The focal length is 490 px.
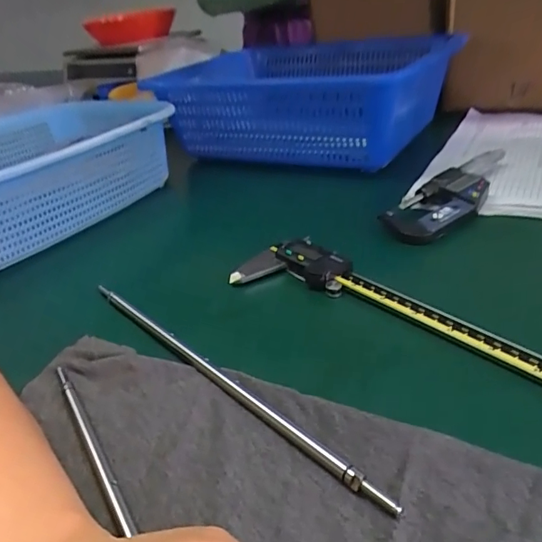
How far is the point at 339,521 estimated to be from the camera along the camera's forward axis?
0.659 feet

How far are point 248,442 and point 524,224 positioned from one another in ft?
0.97

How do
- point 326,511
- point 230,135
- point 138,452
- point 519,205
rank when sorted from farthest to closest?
point 230,135, point 519,205, point 138,452, point 326,511

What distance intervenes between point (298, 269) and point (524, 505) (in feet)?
0.70

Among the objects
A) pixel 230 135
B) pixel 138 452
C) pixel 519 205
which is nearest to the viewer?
pixel 138 452

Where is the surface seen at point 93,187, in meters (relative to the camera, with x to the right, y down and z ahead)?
(-0.176, -0.083, 0.487)

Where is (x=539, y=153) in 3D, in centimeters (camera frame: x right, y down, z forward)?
(28.6, -12.5, 52.4)

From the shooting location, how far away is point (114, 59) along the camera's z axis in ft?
2.90

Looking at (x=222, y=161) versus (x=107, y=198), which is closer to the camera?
(x=107, y=198)

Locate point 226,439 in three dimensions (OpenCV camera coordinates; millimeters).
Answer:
(-22, 84, 243)

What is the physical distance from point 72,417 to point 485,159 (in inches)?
17.04

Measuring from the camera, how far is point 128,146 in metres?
0.51

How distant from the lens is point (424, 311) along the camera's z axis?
1.014 ft

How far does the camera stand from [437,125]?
0.64 meters

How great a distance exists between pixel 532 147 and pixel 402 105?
0.16 m

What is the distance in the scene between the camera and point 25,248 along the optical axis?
45.0 centimetres

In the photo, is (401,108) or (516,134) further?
(516,134)

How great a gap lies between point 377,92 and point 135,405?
35.6 centimetres

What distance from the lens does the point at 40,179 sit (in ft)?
1.40

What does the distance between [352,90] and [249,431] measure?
0.34 meters

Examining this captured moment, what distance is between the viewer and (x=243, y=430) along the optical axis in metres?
0.25

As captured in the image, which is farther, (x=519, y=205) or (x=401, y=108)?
(x=401, y=108)

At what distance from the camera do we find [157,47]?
833 mm
